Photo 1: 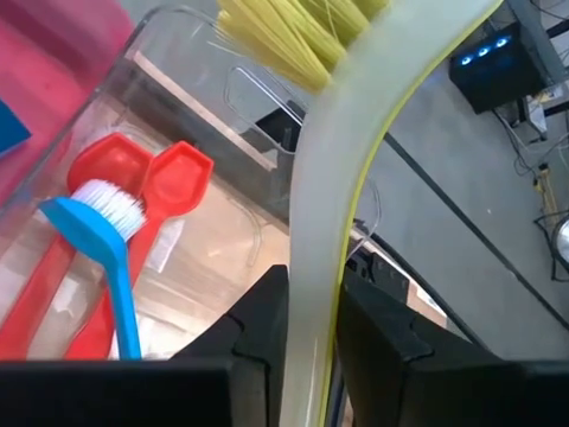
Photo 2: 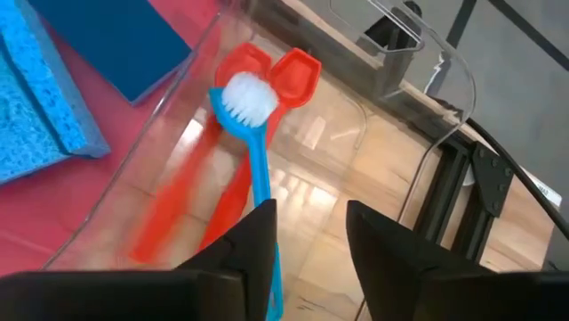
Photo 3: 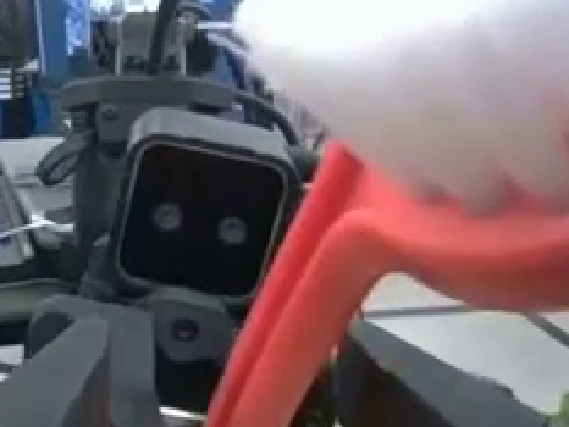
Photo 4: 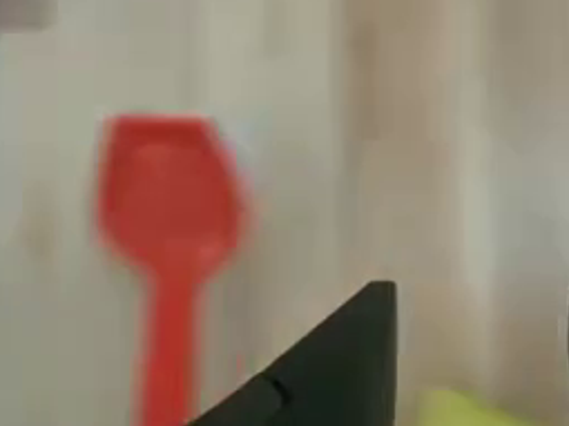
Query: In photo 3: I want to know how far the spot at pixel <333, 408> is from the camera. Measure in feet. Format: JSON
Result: {"estimate_ft": 0.8}
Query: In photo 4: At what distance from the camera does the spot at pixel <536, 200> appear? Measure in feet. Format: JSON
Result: {"estimate_ft": 0.7}
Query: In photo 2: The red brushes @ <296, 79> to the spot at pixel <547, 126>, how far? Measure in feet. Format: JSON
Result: {"estimate_ft": 6.6}
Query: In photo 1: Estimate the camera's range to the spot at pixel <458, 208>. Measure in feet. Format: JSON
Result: {"estimate_ft": 8.0}
